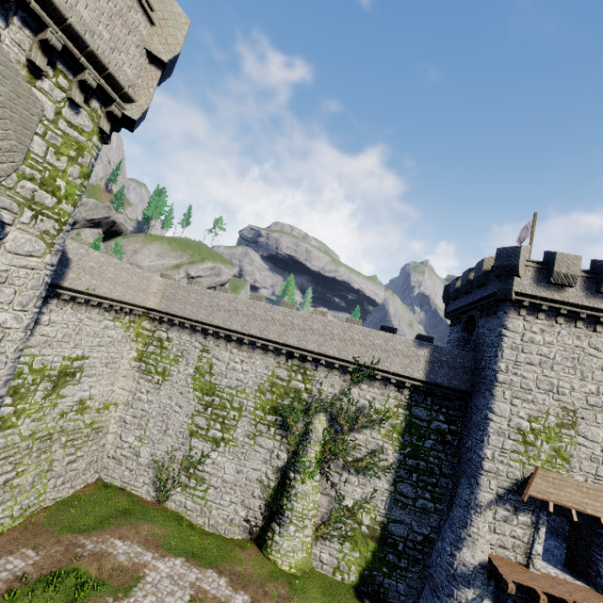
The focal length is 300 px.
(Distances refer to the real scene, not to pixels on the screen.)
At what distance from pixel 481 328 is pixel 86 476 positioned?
1158 inches

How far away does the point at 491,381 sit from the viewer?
17844mm

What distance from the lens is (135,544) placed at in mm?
17391

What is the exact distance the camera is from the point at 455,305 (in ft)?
84.7

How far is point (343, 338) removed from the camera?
71.1 feet

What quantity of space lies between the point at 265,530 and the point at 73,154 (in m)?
23.0

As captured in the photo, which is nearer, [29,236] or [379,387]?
[29,236]

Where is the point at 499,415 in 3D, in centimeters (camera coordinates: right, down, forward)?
(1134, 649, 1723)

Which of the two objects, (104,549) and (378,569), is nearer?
(104,549)

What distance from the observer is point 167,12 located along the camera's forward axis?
9.26 m

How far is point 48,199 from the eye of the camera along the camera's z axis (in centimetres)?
771

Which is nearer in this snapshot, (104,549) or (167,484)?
(104,549)

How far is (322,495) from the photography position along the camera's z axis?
20.5 m

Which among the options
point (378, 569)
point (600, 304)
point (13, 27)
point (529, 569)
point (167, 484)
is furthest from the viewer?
point (167, 484)

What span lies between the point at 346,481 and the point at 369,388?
623cm

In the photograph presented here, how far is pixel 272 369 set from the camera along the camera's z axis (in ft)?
73.7

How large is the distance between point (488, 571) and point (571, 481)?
6.47 metres

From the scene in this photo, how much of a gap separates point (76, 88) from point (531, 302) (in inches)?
883

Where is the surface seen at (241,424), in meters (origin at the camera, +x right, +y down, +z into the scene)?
(-4.38, 9.00, 22.08)

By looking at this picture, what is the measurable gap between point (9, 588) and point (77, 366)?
10.6 m

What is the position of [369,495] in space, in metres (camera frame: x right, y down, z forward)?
(4.55, 12.90, 20.09)

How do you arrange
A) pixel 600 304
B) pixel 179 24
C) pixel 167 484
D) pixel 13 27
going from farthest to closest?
pixel 167 484
pixel 600 304
pixel 179 24
pixel 13 27

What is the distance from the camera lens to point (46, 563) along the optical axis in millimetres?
14609
